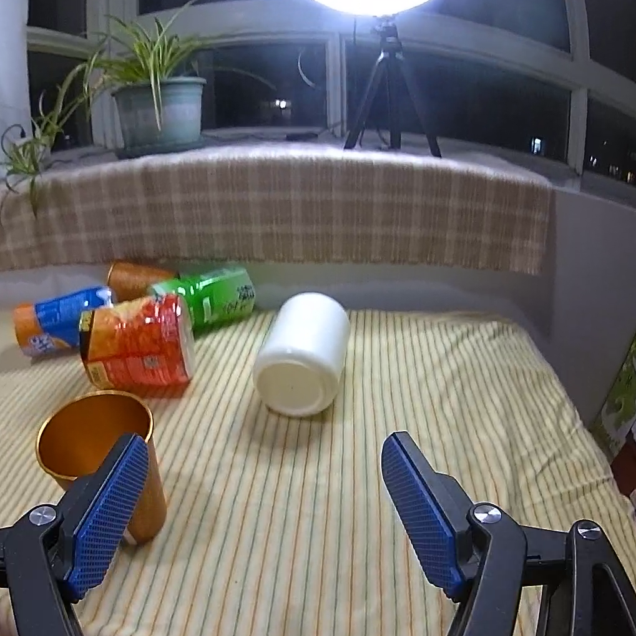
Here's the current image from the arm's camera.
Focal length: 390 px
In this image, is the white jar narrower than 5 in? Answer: Yep
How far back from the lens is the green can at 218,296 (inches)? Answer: 16.6 in
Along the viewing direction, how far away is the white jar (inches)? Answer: 11.2 in
